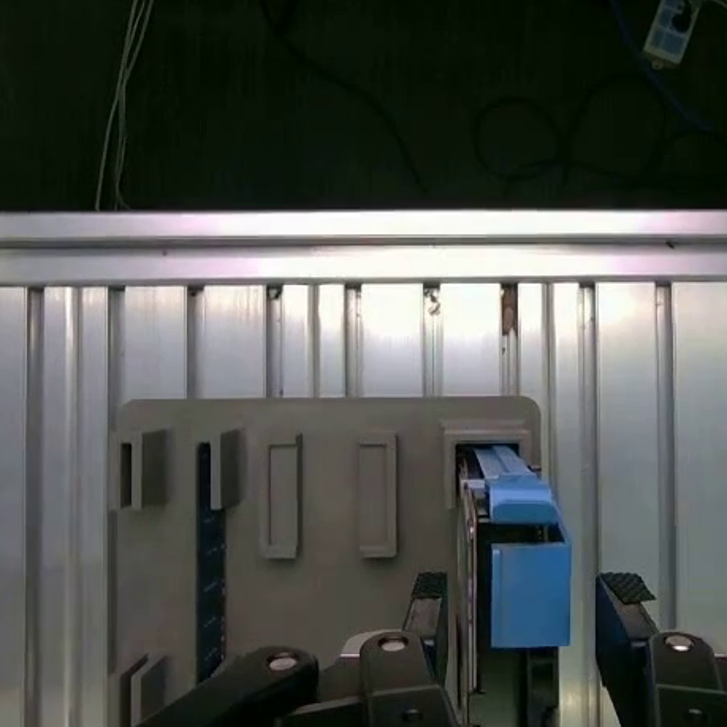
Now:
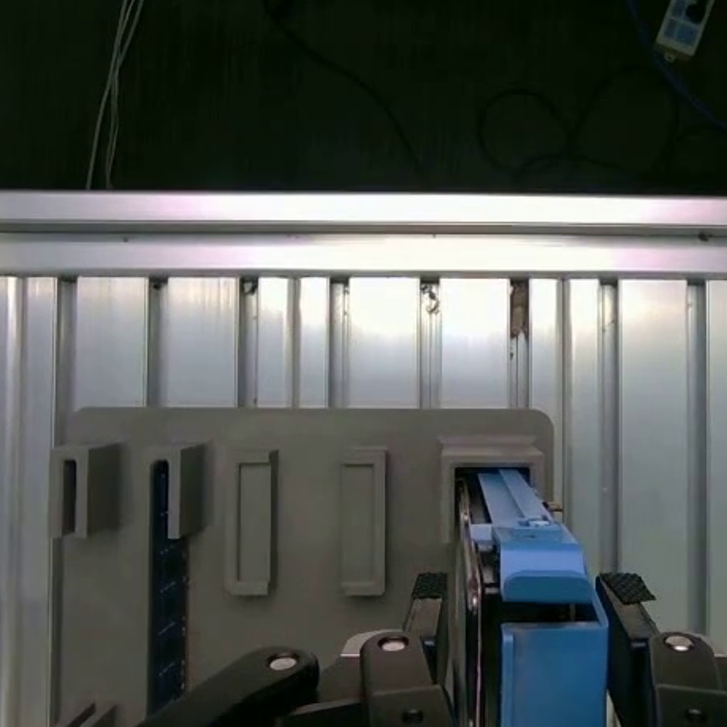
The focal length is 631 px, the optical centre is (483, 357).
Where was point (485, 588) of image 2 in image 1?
[479, 519]
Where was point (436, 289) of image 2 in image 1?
[437, 293]
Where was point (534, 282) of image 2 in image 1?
[522, 286]
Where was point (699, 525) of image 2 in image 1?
[668, 495]
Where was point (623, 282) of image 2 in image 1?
[599, 285]
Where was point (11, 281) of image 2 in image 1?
[68, 290]
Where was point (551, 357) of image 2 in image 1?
[538, 351]
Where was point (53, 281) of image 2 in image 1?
[104, 290]
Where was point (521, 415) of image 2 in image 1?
[512, 401]
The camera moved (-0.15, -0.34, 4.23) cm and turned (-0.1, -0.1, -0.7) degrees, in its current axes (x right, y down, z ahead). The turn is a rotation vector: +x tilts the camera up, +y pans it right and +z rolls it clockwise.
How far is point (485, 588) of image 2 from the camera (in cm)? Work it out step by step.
Same point in image 1: (479, 519)
Lens distortion: small
With the camera's turn undone = (479, 519) rotated by (0.1, 0.1, 0.7) degrees = (478, 518)
Disparity in y = 518 − 588 = -70 px
Pixels from centre = 518 − 357 = 161 px
Depth = (focal length × move down − pixels from centre × move ahead) ÷ disparity = (631 × (-0.34) − 161 × 4.23) ÷ (-70) = (-214.54 − 681.03) ÷ (-70) = -895.57 ÷ (-70) = 12.8 cm
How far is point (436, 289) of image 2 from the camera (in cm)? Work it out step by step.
Same point in image 1: (437, 293)
Lens distortion: small
With the camera's turn undone = (437, 293) rotated by (0.1, 0.1, 0.7) degrees = (439, 291)
Disparity in x = 439 − 436 = 3 px, too small to triangulate
Depth by eye ≈ 28.2 cm
